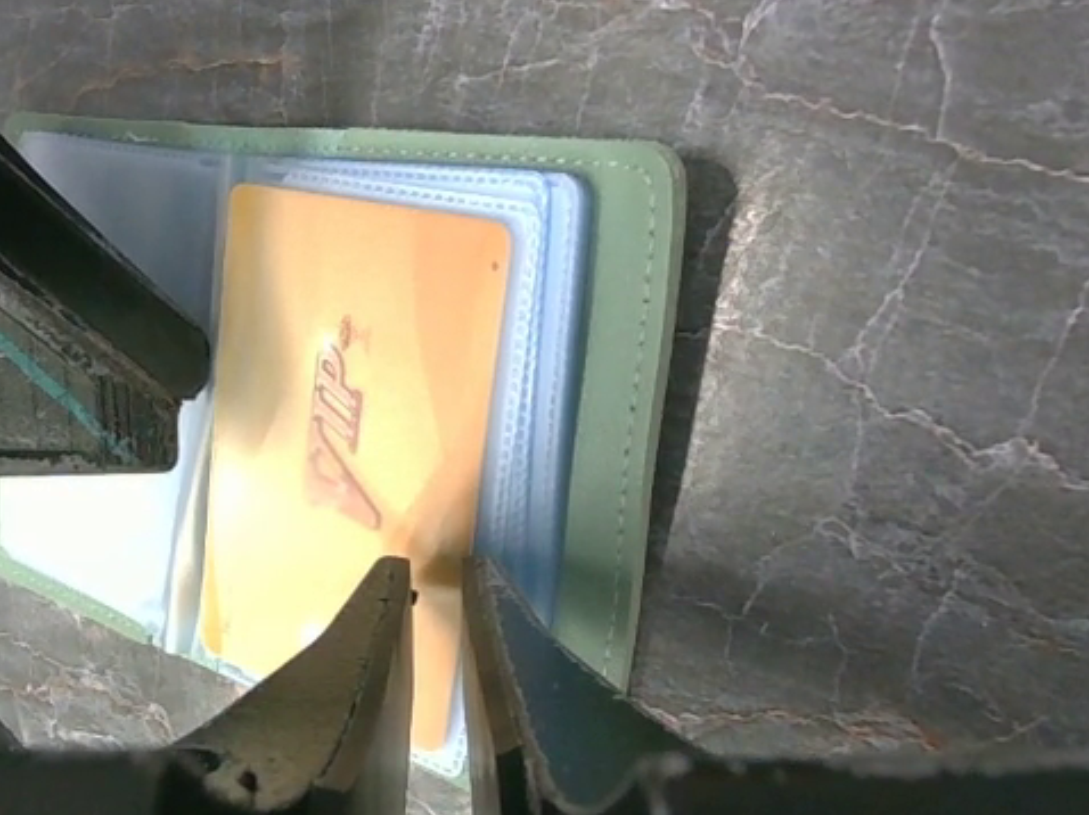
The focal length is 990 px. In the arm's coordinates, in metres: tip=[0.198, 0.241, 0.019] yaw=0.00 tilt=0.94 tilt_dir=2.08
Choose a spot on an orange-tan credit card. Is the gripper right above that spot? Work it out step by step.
Orange-tan credit card: pixel (361, 313)
Where the gripper would land: (484, 562)
Offset right in the image ≈ -0.017 m
Offset up in the image ≈ 0.040 m
Image right, in the arm's axes = (cos(yaw), sin(yaw)) = (cos(0.00), sin(0.00)) = (1.000, 0.000)
Image up, in the arm's axes = (-sin(yaw), cos(yaw)) = (0.000, 1.000)
Move = offset right · image right + offset up · image up = -0.017 · (1.000, 0.000) + 0.040 · (0.000, 1.000) = (-0.017, 0.040) m
Goal = tip + move = (0.198, 0.241) + (-0.017, 0.040) = (0.181, 0.281) m
Length of the move = √((-0.017)² + 0.040²) = 0.043 m
Lined up (within 0.02 m)? 0.043 ≥ 0.02, so no
